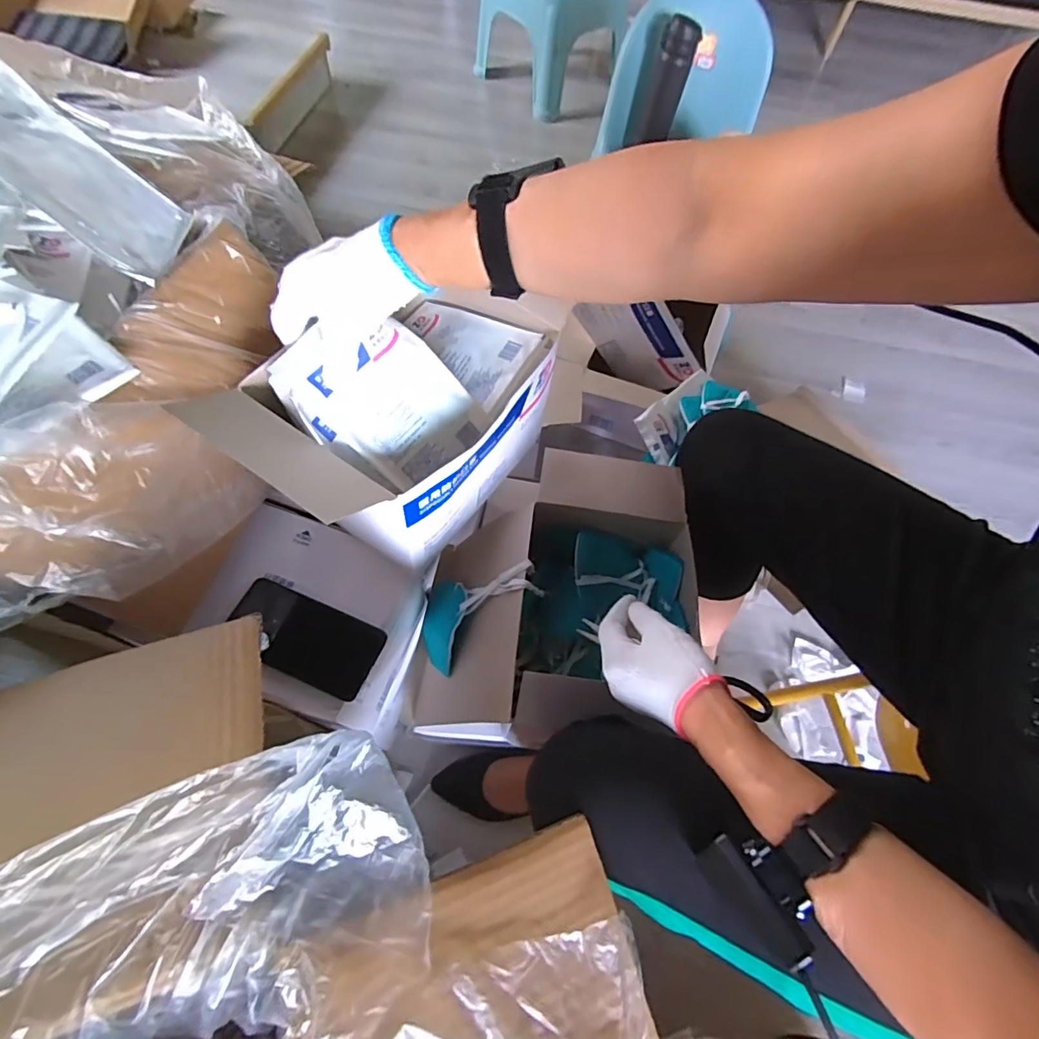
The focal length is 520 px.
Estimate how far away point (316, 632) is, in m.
0.529
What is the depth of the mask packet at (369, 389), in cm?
47.1
